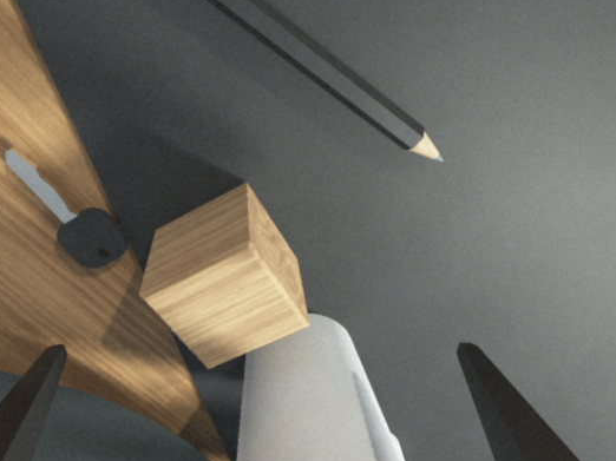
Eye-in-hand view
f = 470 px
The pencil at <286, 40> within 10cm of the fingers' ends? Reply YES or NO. YES
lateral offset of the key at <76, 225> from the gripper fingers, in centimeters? left: 6.3cm
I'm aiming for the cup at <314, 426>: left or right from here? right
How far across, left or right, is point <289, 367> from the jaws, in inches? right: 0.4in
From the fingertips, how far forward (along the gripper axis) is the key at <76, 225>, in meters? 0.048m
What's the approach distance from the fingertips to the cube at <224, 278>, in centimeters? 1.6cm
